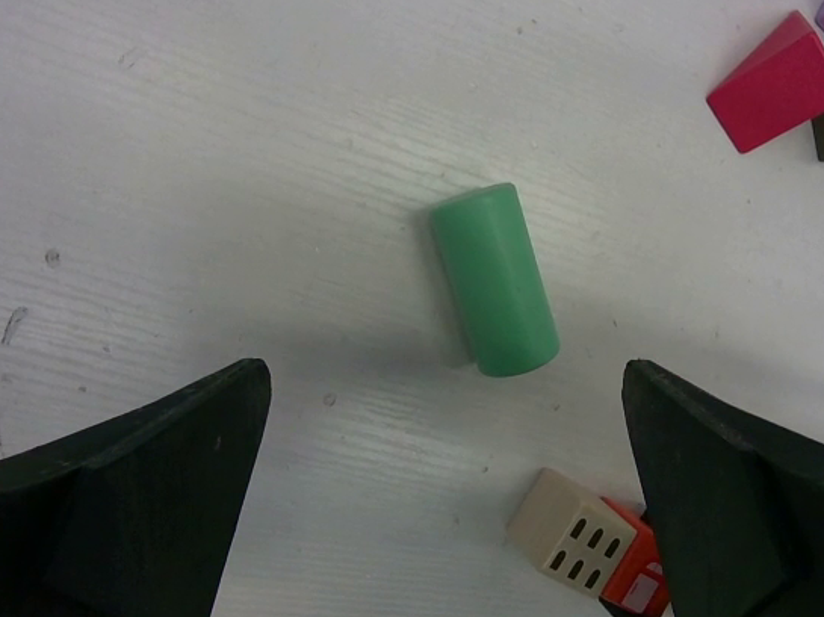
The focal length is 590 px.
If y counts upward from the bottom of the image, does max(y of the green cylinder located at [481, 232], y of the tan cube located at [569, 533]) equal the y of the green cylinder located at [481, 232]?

yes

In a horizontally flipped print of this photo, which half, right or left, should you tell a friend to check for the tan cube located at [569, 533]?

left

